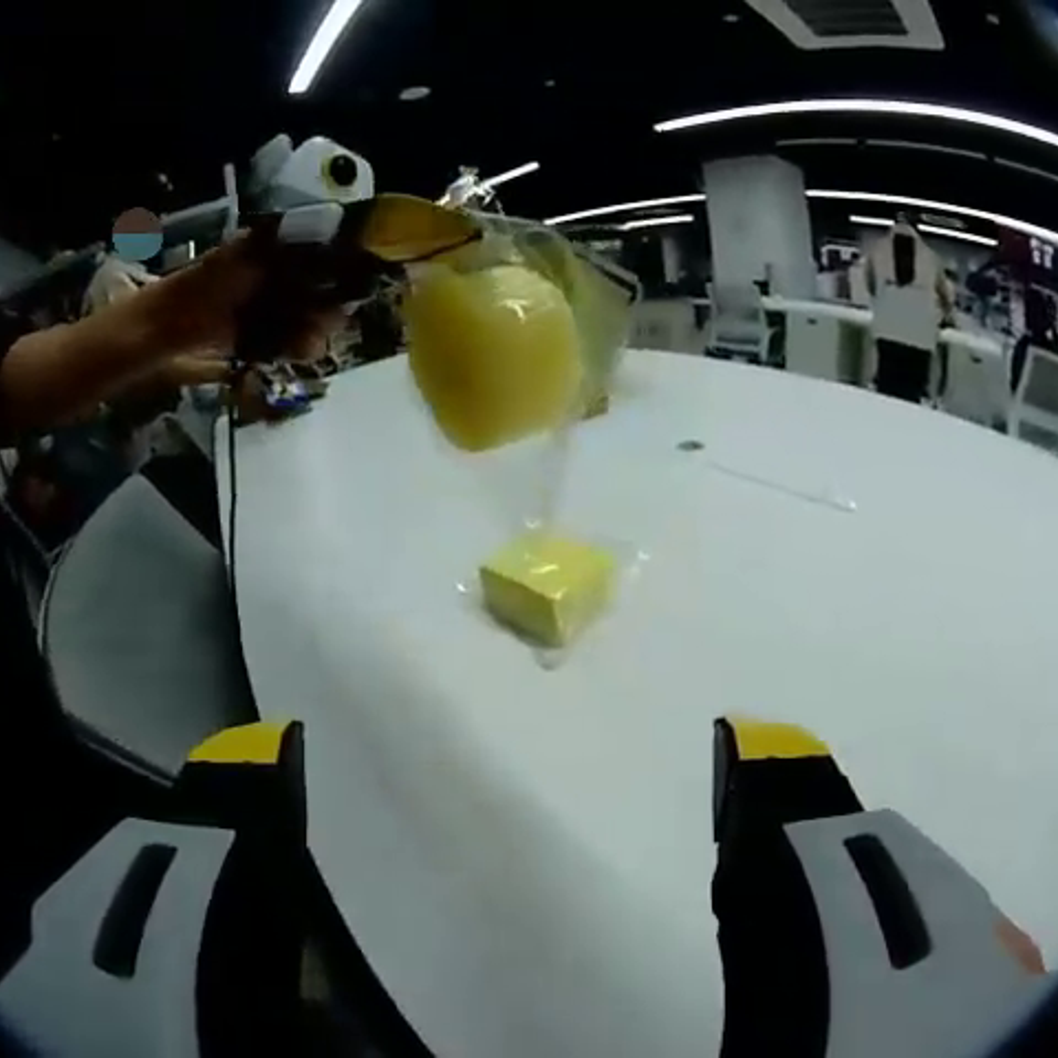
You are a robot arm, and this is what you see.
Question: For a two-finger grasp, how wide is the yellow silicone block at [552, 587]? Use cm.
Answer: About 9.3 cm across.

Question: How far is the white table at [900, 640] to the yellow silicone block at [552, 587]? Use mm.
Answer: I get 283 mm.

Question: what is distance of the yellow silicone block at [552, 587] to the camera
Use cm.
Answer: The yellow silicone block at [552, 587] sits about 32.9 cm away.

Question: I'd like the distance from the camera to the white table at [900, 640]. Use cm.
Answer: 25.4 cm.

